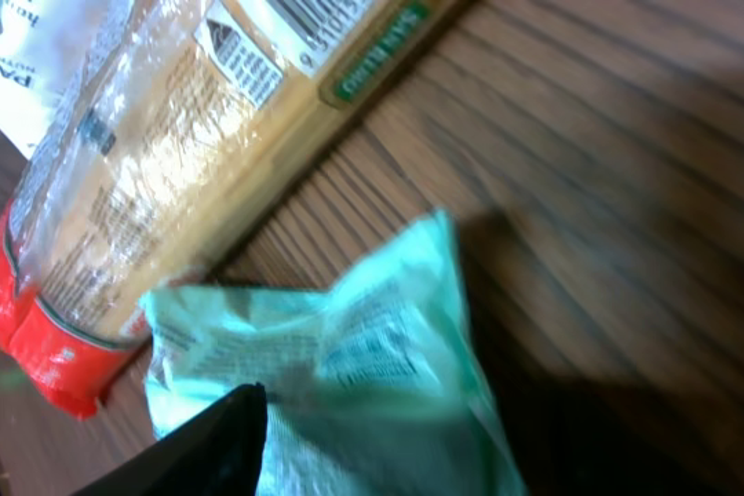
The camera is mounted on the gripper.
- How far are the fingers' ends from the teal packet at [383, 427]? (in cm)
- Approximately 1.1 centimeters.
